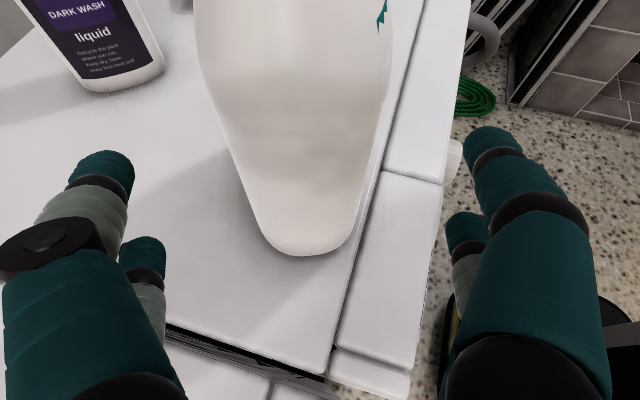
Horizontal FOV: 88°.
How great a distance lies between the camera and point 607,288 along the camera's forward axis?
3.734 ft

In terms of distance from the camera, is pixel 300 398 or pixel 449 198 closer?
pixel 300 398

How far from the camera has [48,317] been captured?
0.051 meters

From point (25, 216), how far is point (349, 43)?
1.250ft

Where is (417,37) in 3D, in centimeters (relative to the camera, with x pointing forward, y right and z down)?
(47.8, 14.0, -23.4)

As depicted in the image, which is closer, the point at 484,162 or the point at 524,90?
the point at 484,162

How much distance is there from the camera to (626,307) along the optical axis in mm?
1109

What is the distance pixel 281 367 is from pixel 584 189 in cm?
132.8

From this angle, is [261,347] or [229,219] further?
[229,219]

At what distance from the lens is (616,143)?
142.9 centimetres

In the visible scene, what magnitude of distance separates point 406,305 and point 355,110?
0.210 meters

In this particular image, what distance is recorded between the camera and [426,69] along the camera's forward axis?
0.445 meters

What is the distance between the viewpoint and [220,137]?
1.274ft

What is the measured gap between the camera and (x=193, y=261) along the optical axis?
319 millimetres

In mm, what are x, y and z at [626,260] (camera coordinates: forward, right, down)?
(1185, 1093, 216)

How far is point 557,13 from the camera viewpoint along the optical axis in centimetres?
136.3

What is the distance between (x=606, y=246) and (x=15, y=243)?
1596mm

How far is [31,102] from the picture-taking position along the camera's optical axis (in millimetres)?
411

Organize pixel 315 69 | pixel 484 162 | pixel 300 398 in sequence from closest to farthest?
pixel 484 162 < pixel 315 69 < pixel 300 398

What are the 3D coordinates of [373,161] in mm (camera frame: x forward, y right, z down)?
(375, 60, -43)

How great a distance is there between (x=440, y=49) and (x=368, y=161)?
0.337 meters

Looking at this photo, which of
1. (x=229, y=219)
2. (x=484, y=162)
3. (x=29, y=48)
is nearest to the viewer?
(x=484, y=162)

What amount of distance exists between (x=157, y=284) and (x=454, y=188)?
134.1 centimetres
